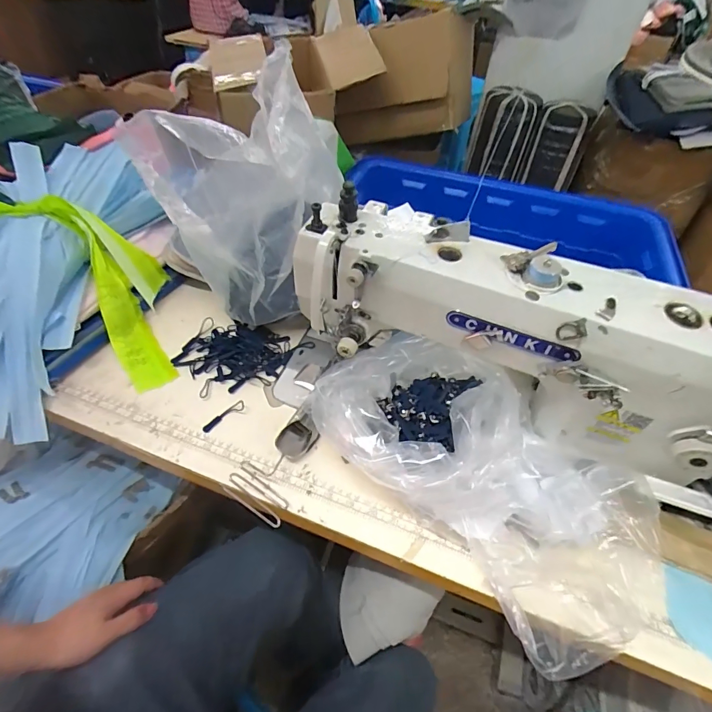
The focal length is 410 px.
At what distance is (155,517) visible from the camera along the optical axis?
0.692 meters

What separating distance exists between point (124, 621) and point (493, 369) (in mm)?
523

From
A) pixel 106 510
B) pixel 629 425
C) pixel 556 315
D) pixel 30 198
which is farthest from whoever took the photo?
pixel 106 510

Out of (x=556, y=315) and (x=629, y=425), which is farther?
(x=629, y=425)

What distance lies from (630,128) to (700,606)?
52.48 inches

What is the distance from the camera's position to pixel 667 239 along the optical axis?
108.8 centimetres

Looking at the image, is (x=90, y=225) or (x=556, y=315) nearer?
(x=556, y=315)

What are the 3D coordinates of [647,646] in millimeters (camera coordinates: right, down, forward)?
(269, 268, 377)

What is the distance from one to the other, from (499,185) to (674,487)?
974mm

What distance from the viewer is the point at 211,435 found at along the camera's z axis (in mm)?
488

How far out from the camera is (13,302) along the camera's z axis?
0.455 metres

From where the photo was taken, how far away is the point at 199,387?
1.723 feet

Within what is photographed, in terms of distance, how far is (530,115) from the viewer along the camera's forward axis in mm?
1341

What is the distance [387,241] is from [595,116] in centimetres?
132.6

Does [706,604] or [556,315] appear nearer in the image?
[556,315]

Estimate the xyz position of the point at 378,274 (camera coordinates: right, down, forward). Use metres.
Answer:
(0.020, -0.075, 0.379)

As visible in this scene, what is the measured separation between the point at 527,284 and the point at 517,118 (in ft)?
4.120

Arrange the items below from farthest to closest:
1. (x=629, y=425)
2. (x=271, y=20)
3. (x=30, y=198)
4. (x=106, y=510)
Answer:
(x=271, y=20)
(x=106, y=510)
(x=30, y=198)
(x=629, y=425)

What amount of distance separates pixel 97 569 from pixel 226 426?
1.143ft

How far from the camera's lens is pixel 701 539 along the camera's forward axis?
431 millimetres

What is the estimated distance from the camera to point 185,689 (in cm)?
45.9

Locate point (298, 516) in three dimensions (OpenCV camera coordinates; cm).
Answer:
(-6.1, 17.0, 43.5)

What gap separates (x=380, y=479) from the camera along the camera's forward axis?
0.380m
